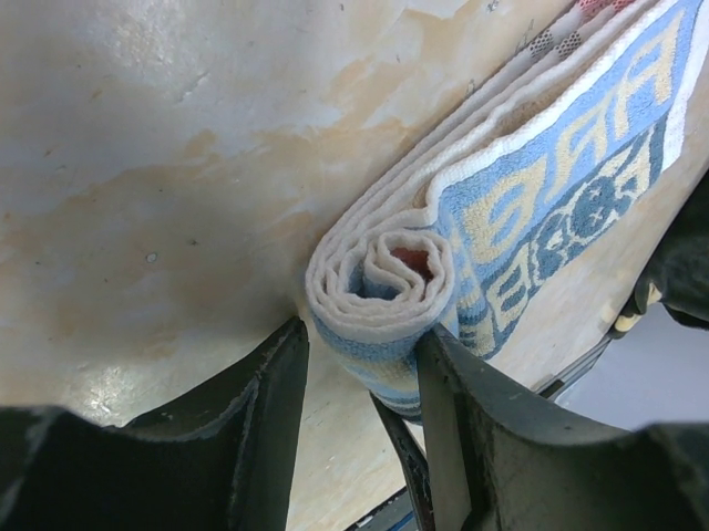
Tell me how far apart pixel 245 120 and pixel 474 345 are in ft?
0.480

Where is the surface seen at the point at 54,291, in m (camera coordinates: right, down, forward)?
(-0.057, 0.005, 0.091)

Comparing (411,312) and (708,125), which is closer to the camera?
(411,312)

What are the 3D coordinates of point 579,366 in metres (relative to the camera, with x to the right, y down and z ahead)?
(0.338, 0.152, 0.712)

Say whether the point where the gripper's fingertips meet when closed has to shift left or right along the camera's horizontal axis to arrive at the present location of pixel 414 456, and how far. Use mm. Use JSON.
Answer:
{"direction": "right", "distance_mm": 22}

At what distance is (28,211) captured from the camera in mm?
80

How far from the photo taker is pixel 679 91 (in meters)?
0.201

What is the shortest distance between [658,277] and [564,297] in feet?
1.075

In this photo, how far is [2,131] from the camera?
0.071 m

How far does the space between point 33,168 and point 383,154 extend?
0.274ft

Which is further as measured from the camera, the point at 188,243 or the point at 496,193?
the point at 496,193

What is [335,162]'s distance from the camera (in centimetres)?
12.2

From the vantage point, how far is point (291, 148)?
0.362ft

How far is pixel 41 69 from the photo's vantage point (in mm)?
70

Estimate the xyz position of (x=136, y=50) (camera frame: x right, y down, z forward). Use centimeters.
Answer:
(-3.5, -3.5, 7.7)

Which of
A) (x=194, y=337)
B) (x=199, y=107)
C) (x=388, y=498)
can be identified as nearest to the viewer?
(x=199, y=107)

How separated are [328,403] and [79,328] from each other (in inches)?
4.62

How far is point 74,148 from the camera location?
79mm

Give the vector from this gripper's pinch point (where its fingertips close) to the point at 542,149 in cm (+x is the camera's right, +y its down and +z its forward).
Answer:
(6.1, -5.7, 0.8)

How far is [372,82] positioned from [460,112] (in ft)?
0.127

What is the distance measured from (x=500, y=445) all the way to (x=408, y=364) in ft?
0.282

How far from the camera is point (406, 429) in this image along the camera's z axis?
0.192 meters

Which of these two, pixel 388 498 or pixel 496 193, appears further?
pixel 388 498

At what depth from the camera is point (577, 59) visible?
0.147 metres

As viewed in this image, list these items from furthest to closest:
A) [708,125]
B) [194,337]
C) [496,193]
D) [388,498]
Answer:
[708,125] > [388,498] > [496,193] > [194,337]

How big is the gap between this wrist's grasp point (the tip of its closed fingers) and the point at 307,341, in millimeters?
16

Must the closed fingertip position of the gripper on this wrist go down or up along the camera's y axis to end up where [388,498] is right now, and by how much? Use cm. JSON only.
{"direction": "down", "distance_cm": 15.8}
